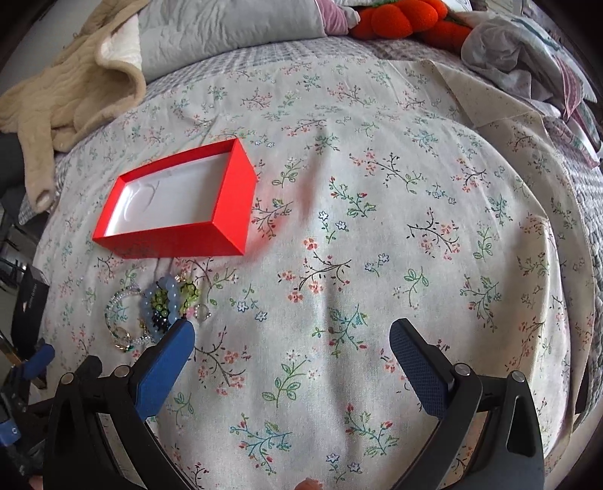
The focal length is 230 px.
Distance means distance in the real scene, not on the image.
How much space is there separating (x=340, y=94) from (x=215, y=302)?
1.212 feet

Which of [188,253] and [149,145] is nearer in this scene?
[188,253]

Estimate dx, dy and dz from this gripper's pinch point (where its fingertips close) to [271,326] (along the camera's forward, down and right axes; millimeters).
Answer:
(42, 19, -19)

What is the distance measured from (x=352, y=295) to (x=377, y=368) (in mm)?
60

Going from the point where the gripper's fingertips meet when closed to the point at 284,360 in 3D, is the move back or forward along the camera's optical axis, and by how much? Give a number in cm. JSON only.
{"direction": "forward", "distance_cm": 2.8}

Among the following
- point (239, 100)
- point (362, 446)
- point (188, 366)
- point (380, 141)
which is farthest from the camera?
point (239, 100)

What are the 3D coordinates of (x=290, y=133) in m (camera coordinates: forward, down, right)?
(0.265, -0.153, -0.005)

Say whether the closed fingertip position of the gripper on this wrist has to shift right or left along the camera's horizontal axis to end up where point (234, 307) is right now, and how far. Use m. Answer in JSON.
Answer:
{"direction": "left", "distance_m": 0.051}

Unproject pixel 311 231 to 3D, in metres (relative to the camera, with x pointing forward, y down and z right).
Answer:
(0.196, -0.019, 0.014)

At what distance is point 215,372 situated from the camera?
155 millimetres

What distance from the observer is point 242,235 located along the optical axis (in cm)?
20.2

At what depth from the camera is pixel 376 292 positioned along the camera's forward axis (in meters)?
0.172

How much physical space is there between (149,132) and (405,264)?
1.701 feet

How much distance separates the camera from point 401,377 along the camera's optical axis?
0.453ft

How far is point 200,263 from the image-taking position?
0.675 ft

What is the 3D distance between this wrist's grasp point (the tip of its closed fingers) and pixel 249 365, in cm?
6.3

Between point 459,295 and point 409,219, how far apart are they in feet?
0.270

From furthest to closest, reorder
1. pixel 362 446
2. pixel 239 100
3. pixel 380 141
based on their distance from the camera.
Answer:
1. pixel 239 100
2. pixel 380 141
3. pixel 362 446

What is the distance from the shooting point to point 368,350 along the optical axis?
0.504ft

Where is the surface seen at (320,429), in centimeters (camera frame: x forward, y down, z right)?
(13.0, 12.4, 1.8)

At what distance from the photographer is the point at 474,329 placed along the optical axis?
14.0 centimetres

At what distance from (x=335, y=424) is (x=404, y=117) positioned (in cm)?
36.4

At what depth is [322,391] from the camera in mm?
144

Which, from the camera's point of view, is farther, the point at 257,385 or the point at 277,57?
the point at 277,57

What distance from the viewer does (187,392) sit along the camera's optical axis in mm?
149

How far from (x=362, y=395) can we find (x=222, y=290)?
139 millimetres

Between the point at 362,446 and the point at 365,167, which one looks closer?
the point at 362,446
